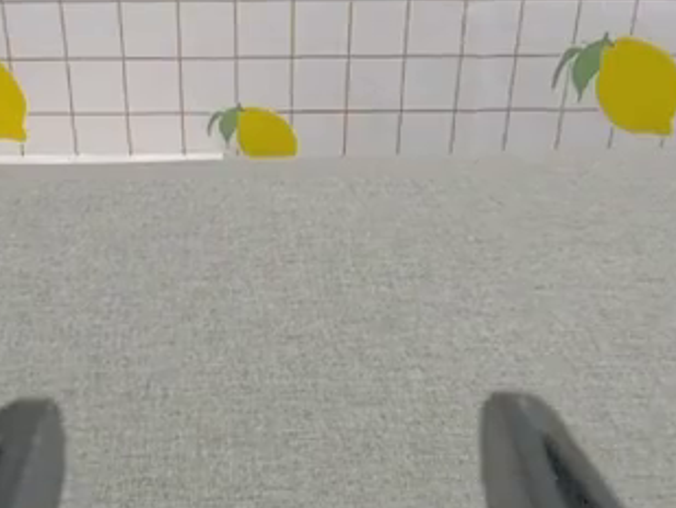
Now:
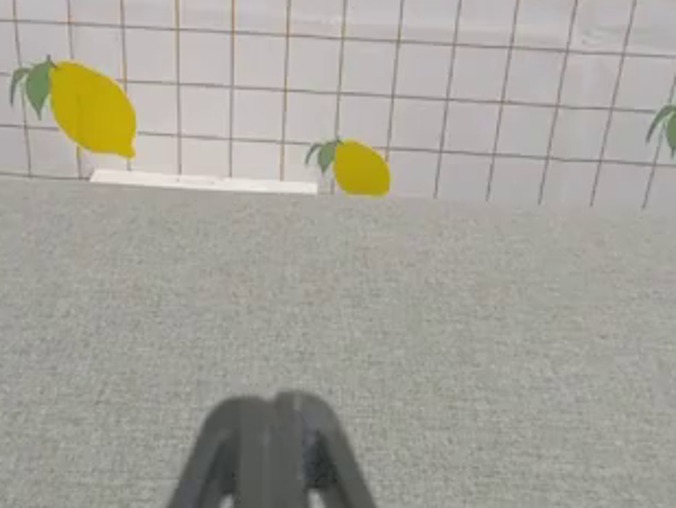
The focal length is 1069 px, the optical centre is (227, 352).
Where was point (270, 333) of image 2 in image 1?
[173, 313]
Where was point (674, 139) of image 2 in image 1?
[580, 81]
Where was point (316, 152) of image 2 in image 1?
[217, 121]
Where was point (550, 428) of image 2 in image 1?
[490, 392]
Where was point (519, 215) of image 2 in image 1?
[434, 165]
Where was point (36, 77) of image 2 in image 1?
out of view
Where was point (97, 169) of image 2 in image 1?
out of view
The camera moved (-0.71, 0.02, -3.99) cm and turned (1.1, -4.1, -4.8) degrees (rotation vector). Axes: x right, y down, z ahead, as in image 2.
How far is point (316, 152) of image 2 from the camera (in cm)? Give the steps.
Match in image 1: (217, 121)
Lens distortion: small
With the camera's turn undone = (217, 121) rotated by (-1.1, 4.1, 4.8) degrees = (312, 145)
Shift in y = 145 - 152 = -7 px, too small to triangulate
Depth ≈ 100.8 cm
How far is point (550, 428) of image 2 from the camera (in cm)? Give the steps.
Match in image 1: (490, 392)
Lens distortion: small
With the camera's turn undone = (490, 392) rotated by (-1.1, 4.1, 4.8) degrees = (568, 439)
Shift in x = 568 - 550 = 18 px
Pixels from centre = 568 - 227 = 341 px
Depth = (focal length × move right - pixels from centre × move ahead) / shift = (1069 × (-0.71) - 341 × (-3.99)) / 18 = (-758.99 - (-1360.59)) / 18 = 601.6 / 18 = 33.4 cm
